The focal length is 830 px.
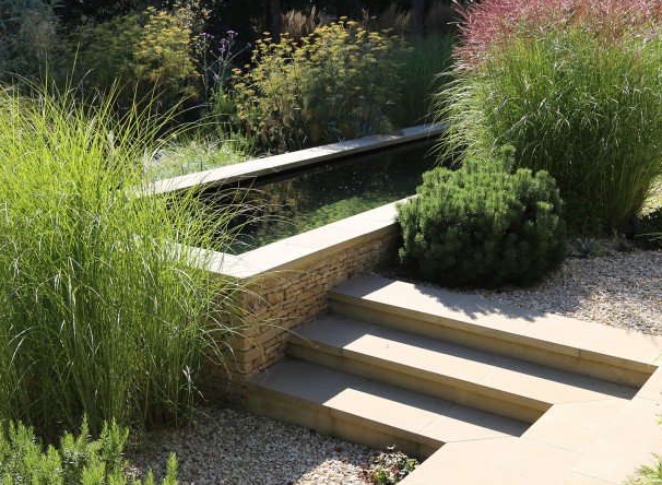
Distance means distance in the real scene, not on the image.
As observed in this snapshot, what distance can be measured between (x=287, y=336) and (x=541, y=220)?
5.45 feet

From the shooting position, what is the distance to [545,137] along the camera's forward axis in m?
5.54

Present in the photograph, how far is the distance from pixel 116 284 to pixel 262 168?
3398 millimetres

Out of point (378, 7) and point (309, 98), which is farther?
point (378, 7)

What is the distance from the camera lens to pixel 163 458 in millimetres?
3699

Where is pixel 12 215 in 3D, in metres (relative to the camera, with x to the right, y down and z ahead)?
(-1.28, -0.11, 3.36)

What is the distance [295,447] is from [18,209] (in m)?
1.64

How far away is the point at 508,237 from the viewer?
4.81 metres

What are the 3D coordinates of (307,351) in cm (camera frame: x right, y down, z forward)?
(-12, 58, 444)

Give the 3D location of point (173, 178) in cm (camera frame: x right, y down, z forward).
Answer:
(-104, -42, 544)

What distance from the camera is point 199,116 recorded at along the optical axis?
9.51 m

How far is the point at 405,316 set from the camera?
14.8 ft

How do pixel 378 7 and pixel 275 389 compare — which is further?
pixel 378 7

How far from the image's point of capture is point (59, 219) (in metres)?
3.39

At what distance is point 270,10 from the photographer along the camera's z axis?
15.4 metres

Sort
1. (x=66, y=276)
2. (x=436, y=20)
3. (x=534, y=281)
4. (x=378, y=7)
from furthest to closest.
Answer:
1. (x=378, y=7)
2. (x=436, y=20)
3. (x=534, y=281)
4. (x=66, y=276)

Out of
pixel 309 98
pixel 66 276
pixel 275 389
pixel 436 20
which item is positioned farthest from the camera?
pixel 436 20

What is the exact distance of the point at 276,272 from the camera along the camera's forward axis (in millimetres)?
4220

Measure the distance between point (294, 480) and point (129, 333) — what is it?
3.15 feet

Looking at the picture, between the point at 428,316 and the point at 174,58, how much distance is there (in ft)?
18.4

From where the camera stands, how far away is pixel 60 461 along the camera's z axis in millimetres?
2616

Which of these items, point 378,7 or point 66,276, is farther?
point 378,7

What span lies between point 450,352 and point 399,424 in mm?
626
